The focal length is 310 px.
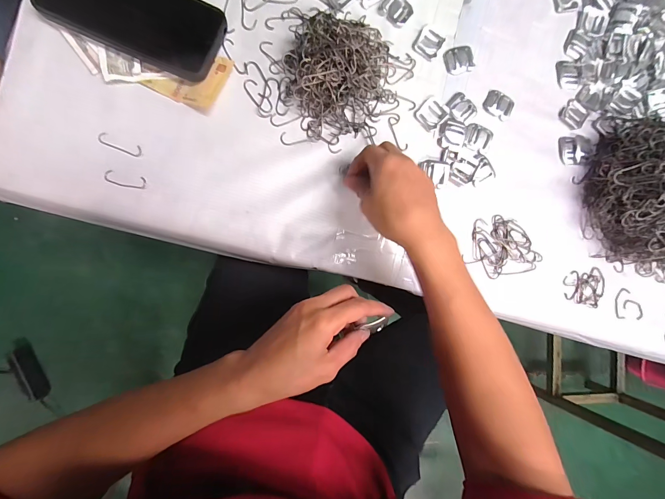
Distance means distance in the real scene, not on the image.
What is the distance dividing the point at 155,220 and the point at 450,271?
299mm

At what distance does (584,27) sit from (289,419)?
59.2cm

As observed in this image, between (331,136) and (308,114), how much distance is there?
0.116 feet

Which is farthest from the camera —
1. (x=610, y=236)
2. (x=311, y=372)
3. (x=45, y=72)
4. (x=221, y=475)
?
(x=610, y=236)

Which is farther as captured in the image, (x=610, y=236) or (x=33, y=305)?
(x=33, y=305)

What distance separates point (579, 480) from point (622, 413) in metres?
0.62

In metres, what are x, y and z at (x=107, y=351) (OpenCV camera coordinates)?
(-0.745, 0.336, 1.029)

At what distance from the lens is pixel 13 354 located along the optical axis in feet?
3.15

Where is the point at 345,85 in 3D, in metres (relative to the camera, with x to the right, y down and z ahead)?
(0.014, -0.176, 0.333)

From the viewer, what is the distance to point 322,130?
34.8 centimetres

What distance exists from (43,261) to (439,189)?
1294 millimetres

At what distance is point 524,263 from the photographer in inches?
15.02

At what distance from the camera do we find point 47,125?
312mm

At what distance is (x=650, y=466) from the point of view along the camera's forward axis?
1.23m

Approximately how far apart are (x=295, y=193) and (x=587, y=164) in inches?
14.54

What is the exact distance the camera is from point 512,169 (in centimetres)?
38.3

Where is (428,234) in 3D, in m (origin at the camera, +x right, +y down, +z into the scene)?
(0.077, -0.012, 0.251)

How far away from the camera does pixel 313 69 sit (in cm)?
32.4

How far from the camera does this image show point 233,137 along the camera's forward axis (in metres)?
0.34

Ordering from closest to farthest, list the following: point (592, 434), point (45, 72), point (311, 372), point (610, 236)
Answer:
point (311, 372) → point (45, 72) → point (610, 236) → point (592, 434)

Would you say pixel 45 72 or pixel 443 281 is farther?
pixel 45 72

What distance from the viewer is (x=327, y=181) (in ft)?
1.15
